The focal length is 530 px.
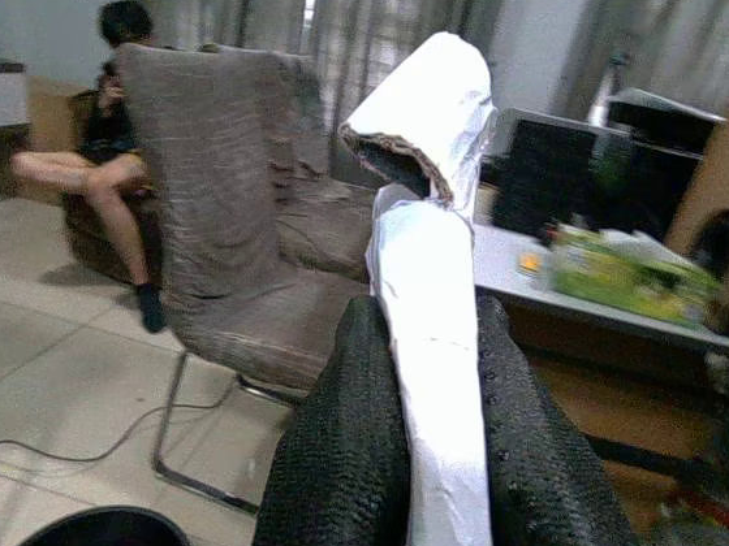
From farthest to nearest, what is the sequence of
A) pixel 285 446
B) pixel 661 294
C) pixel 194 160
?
pixel 194 160 → pixel 661 294 → pixel 285 446

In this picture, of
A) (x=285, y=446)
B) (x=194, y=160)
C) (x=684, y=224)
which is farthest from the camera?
(x=194, y=160)

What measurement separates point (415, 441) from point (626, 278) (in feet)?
2.389

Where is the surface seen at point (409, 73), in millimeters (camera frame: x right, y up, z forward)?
(7, 33, 87)

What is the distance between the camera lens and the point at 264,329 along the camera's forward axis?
1.046 m

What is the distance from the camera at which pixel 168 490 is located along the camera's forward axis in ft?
3.853

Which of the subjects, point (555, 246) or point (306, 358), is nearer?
point (555, 246)

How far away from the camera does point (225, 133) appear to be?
1.109m

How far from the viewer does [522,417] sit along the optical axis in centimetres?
6.4

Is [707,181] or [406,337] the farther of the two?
[707,181]

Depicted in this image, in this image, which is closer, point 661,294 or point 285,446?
point 285,446

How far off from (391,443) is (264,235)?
1241 mm

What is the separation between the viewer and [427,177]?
0.082m

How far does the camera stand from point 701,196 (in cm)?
81.3

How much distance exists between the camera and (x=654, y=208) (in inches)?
35.41

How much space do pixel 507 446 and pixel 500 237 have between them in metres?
0.873

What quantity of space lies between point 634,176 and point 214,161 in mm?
791

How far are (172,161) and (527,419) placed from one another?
0.972m

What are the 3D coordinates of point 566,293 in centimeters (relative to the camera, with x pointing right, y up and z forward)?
(28.1, -2.8, 72.3)

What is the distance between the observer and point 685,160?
870 mm

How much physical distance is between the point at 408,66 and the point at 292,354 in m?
0.926

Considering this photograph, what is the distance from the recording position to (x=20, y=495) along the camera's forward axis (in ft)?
3.609

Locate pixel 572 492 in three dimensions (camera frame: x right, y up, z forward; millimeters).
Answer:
(23, -24, 57)
